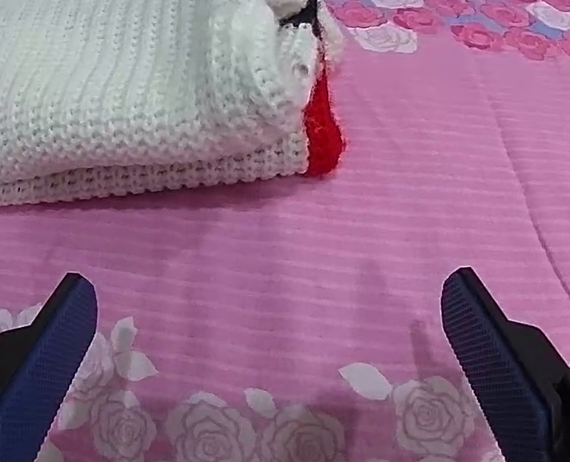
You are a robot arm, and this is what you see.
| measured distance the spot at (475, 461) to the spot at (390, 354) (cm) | 4 |
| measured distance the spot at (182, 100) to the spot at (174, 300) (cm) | 6 |
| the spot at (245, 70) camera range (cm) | 14 |
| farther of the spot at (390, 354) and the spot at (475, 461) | spot at (390, 354) |
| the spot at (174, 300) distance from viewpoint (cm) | 16 |
